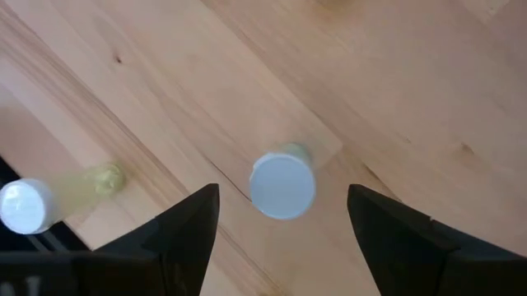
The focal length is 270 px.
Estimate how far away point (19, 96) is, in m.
0.193
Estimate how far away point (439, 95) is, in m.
0.148
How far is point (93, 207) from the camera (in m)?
0.196
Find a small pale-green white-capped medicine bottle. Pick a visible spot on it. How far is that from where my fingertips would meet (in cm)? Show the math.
Where the fingertips would meet: pixel (288, 193), depth ≈ 10.9 cm
Small pale-green white-capped medicine bottle: pixel (282, 184), depth ≈ 10.6 cm
Ahead = object depth − fingertip depth = 10.6 − 10.9 = -0.3 cm
Right of the fingertips ≈ -0.2 cm
Down from the fingertips ≈ -0.4 cm
Distance = √(ahead² + right² + down²) = √((-0.3)² + (-0.2)² + (-0.4)²) = 0.5 cm
